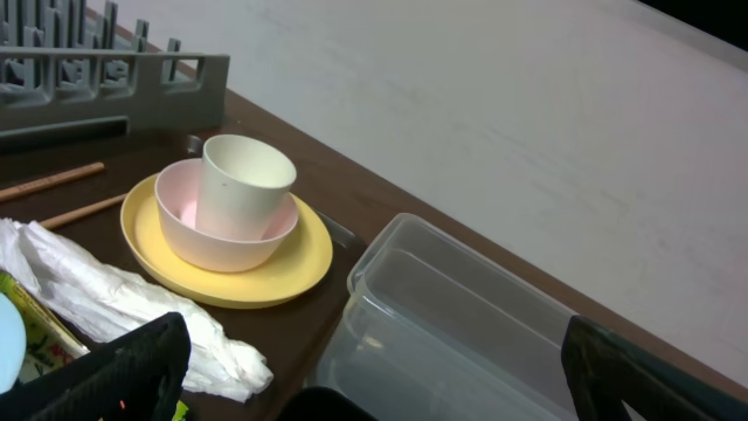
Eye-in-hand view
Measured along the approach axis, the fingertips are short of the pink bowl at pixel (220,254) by 7 inches.
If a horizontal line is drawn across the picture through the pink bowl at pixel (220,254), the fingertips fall below it.
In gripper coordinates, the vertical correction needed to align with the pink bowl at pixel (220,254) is 3 inches down.
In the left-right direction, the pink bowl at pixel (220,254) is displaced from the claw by 5 inches left.
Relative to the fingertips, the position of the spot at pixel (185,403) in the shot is lower.
